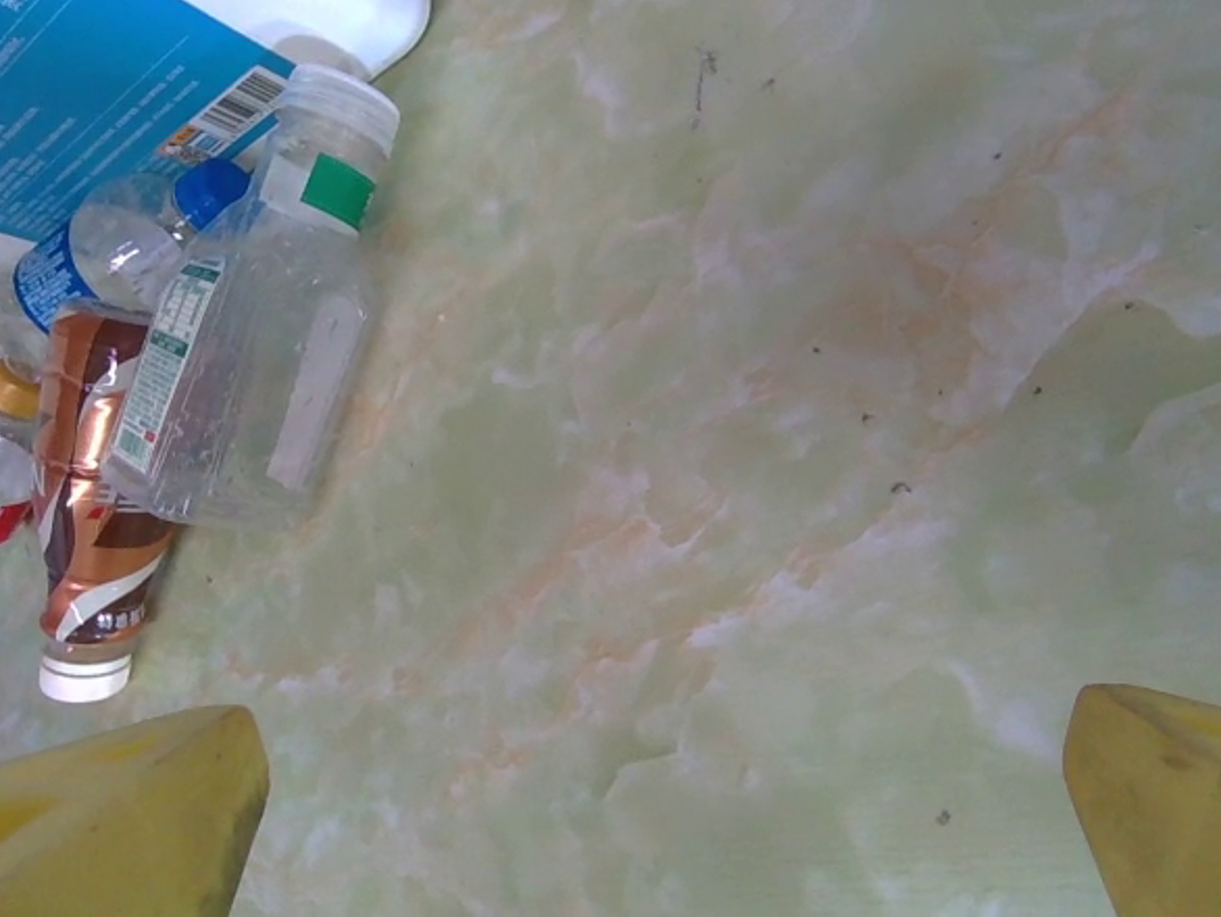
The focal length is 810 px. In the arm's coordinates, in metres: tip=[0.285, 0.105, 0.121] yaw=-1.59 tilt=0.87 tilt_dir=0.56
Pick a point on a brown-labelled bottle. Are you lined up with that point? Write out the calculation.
Brown-labelled bottle: pixel (101, 522)
Where the gripper would land if it went straight down: (929, 682)
Offset right in the picture ~ -0.296 m
Offset up in the picture ~ 0.058 m
Picture right, in the arm's axes = (cos(yaw), sin(yaw)) = (cos(-1.59), sin(-1.59)) = (-0.019, -1.000)
Picture up, in the arm's axes = (-sin(yaw), cos(yaw)) = (1.000, -0.019)
Move = offset right * picture right + offset up * picture up = -0.296 * (-0.019, -1.000) + 0.058 * (1.000, -0.019) = (0.064, 0.295) m
New position = tip + move = (0.285, 0.105) + (0.064, 0.295) = (0.349, 0.400) m
Distance to move = sqrt(0.064**2 + 0.295**2) = 0.302 m
Lined up (within 0.02 m)? 0.302 >= 0.02, so no
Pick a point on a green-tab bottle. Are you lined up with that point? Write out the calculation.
Green-tab bottle: pixel (257, 363)
Where the gripper would land if it went straight down: (929, 682)
Offset right in the picture ~ -0.199 m
Offset up in the picture ~ 0.103 m
Picture right, in the arm's axes = (cos(yaw), sin(yaw)) = (cos(-1.59), sin(-1.59)) = (-0.019, -1.000)
Picture up, in the arm's axes = (-sin(yaw), cos(yaw)) = (1.000, -0.019)
Move = offset right * picture right + offset up * picture up = -0.199 * (-0.019, -1.000) + 0.103 * (1.000, -0.019) = (0.107, 0.197) m
New position = tip + move = (0.285, 0.105) + (0.107, 0.197) = (0.392, 0.302) m
Distance to move = sqrt(0.107**2 + 0.197**2) = 0.224 m
Lined up (within 0.02 m)? 0.224 >= 0.02, so no
